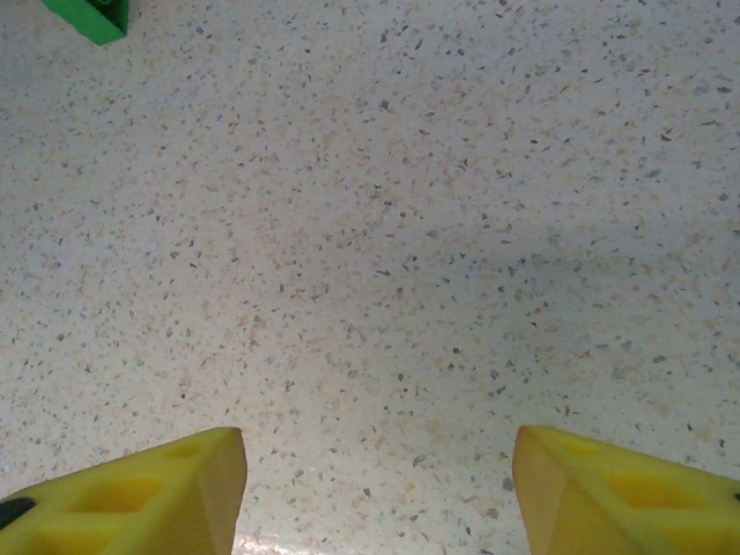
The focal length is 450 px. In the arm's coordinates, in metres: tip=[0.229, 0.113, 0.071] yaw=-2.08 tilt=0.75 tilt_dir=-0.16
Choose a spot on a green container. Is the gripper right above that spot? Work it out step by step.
Green container: pixel (101, 20)
Going straight down, the gripper lands at: (434, 428)
Gap right in the image ~ -0.158 m
Gap up in the image ~ 0.195 m
Image right, in the arm's axes = (cos(yaw), sin(yaw)) = (cos(-2.08), sin(-2.08)) = (-0.487, -0.873)
Image up, in the arm's axes = (-sin(yaw), cos(yaw)) = (0.873, -0.487)
Move = gap right * image right + gap up * image up = -0.158 * (-0.487, -0.873) + 0.195 * (0.873, -0.487) = (0.247, 0.043) m
Target = tip + move = (0.229, 0.113) + (0.247, 0.043) = (0.476, 0.156) m
Distance to move = sqrt(0.247**2 + 0.043**2) = 0.251 m
Lined up (within 0.02 m)? 0.251 >= 0.02, so no
